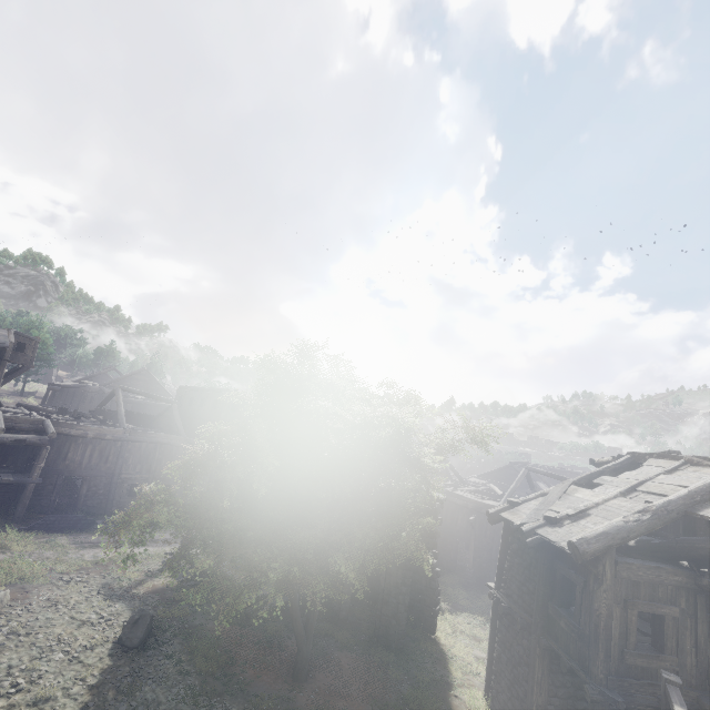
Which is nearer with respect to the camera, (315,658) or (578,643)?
(578,643)

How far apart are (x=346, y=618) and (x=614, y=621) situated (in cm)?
1194

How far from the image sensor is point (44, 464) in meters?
22.5

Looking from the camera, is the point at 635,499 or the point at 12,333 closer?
the point at 635,499

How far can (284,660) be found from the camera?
508 inches

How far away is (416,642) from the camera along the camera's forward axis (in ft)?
53.0

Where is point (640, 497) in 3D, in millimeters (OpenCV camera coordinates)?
(8877, 4430, 11031)

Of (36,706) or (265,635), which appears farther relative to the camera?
(265,635)

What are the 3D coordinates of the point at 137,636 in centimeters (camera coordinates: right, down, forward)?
(-726, 936, 1182)

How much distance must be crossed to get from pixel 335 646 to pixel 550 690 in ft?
26.3

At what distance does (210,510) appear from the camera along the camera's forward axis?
30.9ft

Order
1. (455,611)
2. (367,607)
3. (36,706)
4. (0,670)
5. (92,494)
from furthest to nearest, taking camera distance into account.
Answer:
(92,494)
(455,611)
(367,607)
(0,670)
(36,706)

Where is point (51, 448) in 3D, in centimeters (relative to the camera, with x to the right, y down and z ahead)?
(-1946, 601, 2277)

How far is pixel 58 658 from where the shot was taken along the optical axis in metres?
10.5

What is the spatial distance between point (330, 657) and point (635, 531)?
38.5ft

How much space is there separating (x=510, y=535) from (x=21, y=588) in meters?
18.8

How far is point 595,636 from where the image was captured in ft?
29.2

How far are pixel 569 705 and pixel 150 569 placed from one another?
17.8 metres

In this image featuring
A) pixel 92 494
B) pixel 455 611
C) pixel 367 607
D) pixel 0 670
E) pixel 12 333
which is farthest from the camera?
pixel 12 333

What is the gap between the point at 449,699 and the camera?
1271cm

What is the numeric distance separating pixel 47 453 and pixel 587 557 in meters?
26.9

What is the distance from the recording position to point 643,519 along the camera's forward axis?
932cm

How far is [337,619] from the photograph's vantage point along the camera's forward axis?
54.6 feet
